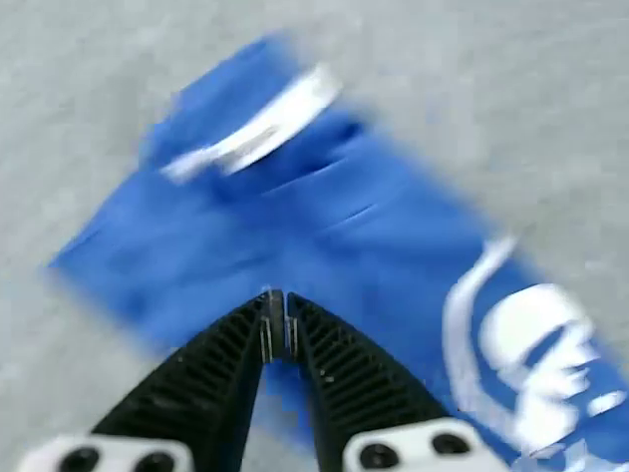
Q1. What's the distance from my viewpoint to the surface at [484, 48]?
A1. Close to 175 mm.

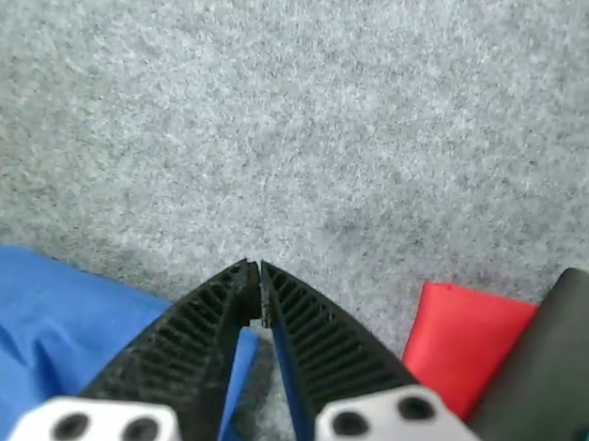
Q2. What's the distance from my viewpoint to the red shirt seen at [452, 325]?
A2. Close to 151 mm.

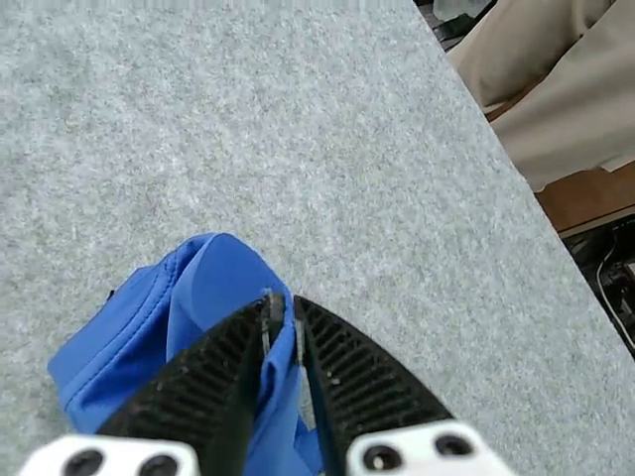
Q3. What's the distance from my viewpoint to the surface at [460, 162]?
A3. Close to 414 mm.

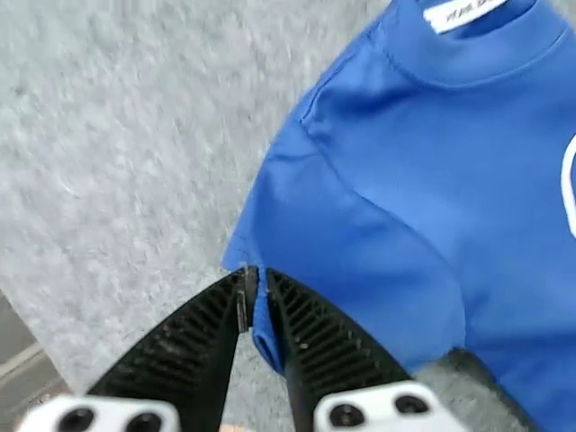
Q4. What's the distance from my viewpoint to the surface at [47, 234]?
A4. Close to 241 mm.

